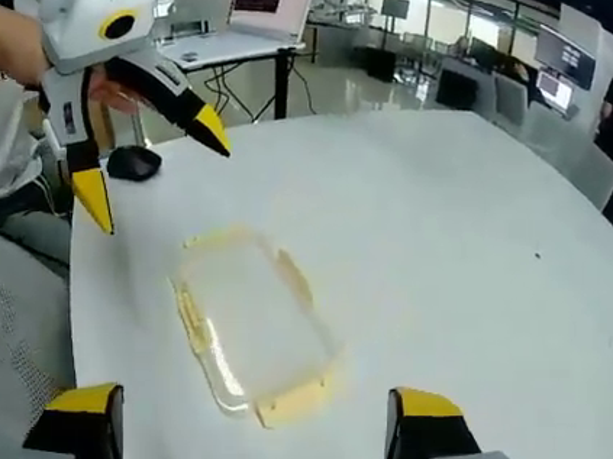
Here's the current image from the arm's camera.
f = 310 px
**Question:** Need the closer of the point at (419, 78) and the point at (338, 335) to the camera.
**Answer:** point at (338, 335)

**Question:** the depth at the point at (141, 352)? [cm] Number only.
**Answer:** 21.1

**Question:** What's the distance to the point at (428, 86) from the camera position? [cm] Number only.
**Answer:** 386.0

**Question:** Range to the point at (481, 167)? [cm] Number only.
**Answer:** 56.6

